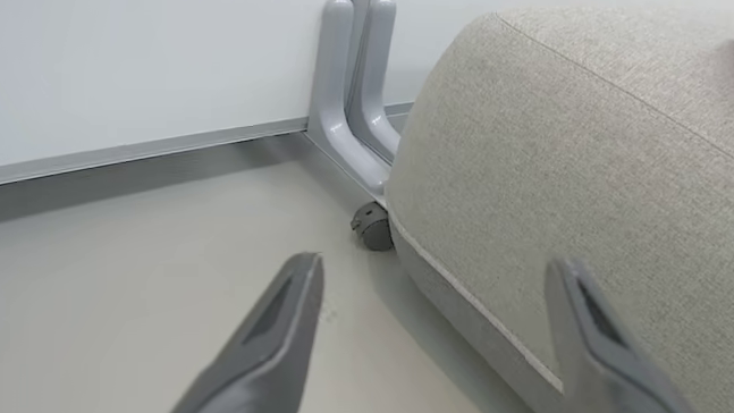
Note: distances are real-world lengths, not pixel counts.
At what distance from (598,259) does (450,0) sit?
1.692 ft

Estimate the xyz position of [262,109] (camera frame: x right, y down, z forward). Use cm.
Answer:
(-12.3, -11.6, 68.8)

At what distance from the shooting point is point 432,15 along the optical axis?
2.519 ft

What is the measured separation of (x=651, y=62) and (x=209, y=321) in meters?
0.443

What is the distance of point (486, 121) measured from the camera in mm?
432

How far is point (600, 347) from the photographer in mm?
77

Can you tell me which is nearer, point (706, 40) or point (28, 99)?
point (706, 40)

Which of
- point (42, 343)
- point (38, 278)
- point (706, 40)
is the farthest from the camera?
point (38, 278)

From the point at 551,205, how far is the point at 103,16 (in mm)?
424

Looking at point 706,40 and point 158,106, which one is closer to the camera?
point 706,40

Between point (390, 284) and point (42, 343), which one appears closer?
point (42, 343)

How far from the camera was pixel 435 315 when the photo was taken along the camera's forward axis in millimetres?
606

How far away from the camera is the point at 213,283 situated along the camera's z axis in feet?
1.911

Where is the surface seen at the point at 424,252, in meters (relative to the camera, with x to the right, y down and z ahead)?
(0.054, 0.043, 0.511)

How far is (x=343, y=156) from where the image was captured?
692 mm

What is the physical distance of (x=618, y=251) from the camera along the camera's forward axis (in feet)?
1.162

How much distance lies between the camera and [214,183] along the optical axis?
2.335 ft

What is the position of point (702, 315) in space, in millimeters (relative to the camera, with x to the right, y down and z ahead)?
(206, 67, 318)

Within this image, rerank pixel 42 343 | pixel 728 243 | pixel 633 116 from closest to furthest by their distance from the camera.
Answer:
pixel 728 243 → pixel 633 116 → pixel 42 343

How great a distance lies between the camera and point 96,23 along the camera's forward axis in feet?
1.710

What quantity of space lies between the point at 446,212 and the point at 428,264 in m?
0.062

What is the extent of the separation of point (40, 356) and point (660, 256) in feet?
1.619

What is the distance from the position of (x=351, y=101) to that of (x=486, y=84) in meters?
0.344
